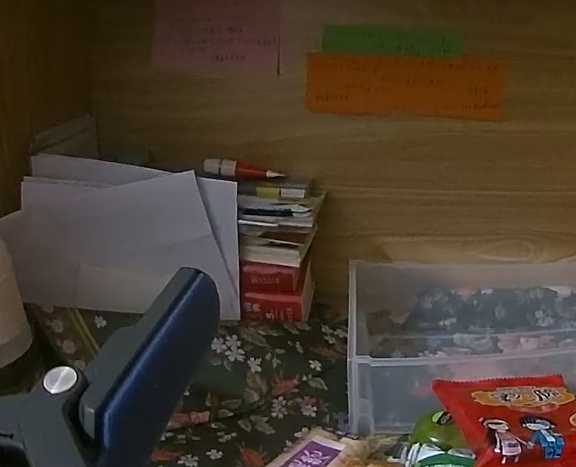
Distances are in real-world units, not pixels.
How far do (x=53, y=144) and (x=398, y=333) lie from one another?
1.275 ft

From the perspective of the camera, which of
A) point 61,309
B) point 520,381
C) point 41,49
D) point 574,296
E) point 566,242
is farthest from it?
point 566,242

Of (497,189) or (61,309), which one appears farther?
(497,189)

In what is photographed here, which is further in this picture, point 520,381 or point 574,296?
point 574,296

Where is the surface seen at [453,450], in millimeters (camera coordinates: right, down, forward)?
(82, 123, 253)

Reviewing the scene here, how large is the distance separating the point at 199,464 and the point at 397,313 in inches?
9.97

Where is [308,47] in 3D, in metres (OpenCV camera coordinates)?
(0.016, -0.186, 0.489)

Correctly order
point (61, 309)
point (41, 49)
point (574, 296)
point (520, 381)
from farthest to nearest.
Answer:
point (574, 296)
point (41, 49)
point (61, 309)
point (520, 381)

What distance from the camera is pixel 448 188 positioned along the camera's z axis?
517mm

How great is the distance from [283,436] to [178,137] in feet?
1.10

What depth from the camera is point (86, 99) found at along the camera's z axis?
53.9 cm

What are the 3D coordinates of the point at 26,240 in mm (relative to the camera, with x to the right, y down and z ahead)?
(-238, 18, 416)

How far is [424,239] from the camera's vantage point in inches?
21.34

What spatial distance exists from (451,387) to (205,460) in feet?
0.56

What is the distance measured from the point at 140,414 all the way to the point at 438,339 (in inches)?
16.60

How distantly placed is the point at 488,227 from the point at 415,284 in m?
0.13

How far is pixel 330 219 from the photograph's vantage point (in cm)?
55.2

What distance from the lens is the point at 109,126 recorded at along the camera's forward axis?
1.829 ft

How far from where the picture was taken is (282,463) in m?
0.29

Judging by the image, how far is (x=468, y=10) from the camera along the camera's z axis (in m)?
0.45

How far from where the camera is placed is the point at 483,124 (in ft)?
1.59

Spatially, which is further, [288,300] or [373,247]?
[373,247]

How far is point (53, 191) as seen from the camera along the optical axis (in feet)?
1.38
